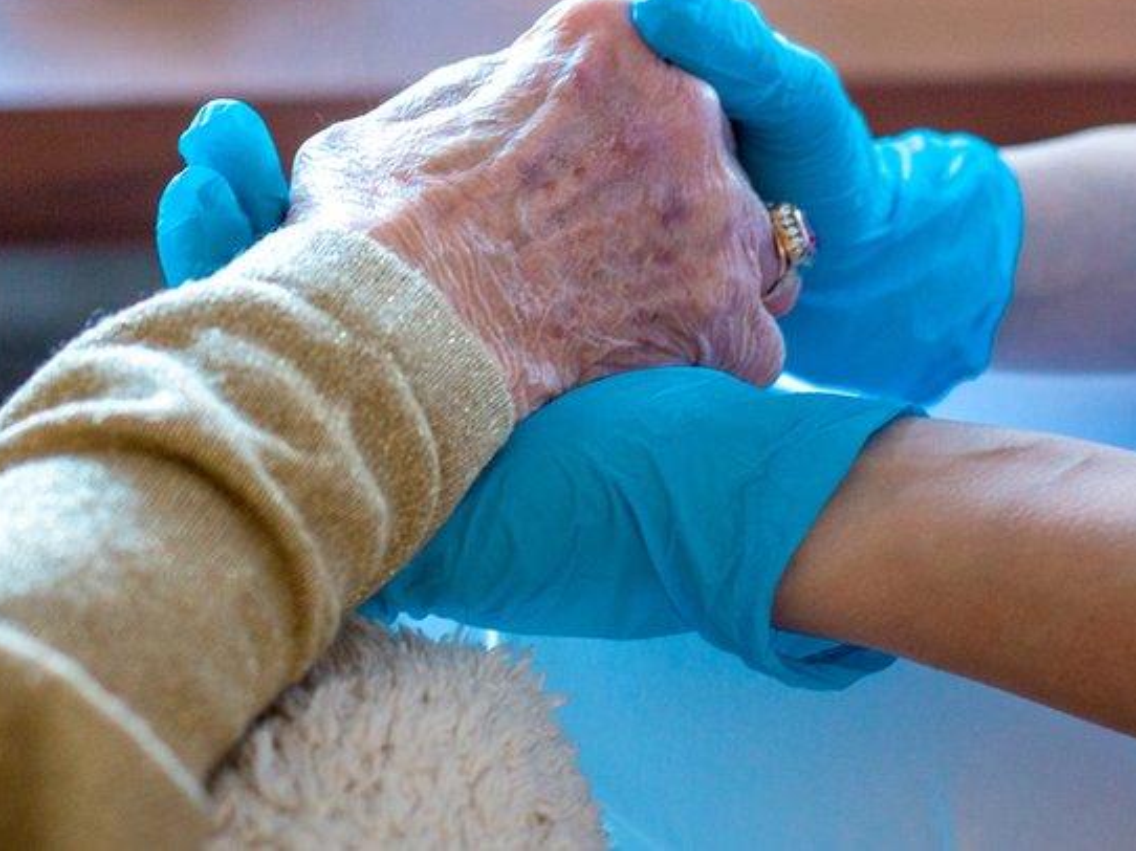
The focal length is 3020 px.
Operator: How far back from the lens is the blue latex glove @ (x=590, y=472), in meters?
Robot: 0.792 meters
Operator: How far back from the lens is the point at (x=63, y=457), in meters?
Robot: 0.695 meters
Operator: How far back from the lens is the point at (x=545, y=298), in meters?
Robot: 0.828 meters
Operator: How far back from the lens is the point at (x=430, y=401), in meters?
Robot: 0.758 meters
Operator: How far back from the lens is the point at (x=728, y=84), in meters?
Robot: 0.883 meters
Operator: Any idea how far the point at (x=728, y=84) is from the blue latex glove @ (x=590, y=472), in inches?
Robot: 5.7 inches
